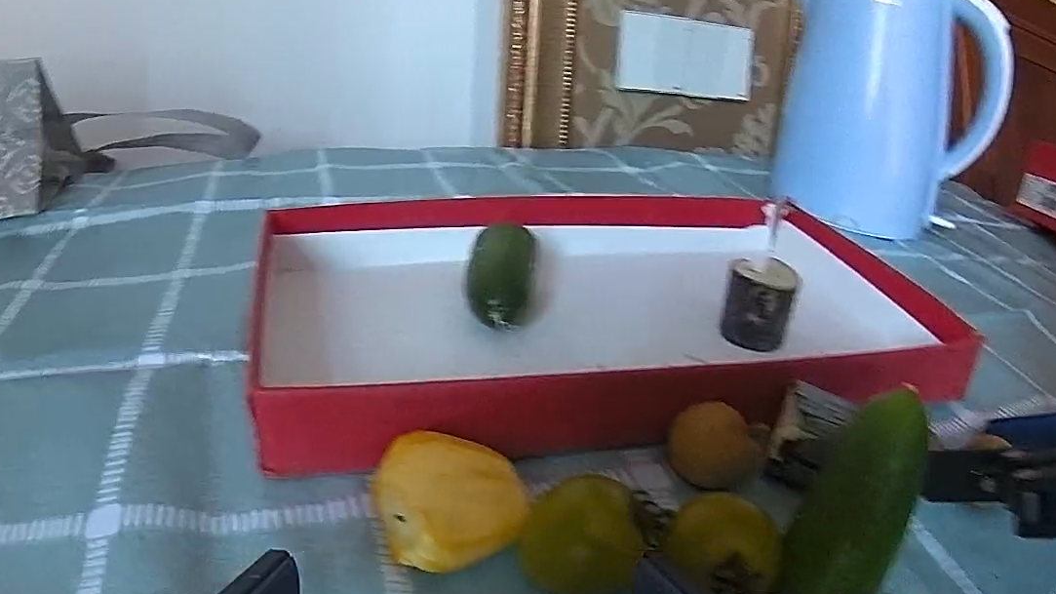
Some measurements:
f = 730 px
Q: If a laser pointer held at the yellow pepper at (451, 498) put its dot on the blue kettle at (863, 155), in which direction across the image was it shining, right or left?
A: right
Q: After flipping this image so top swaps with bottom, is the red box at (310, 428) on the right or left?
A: left
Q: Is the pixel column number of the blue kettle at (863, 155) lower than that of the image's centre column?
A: no
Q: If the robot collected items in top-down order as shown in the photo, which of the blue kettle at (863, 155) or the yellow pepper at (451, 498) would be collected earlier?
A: the blue kettle
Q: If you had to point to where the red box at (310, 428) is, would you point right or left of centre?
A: left
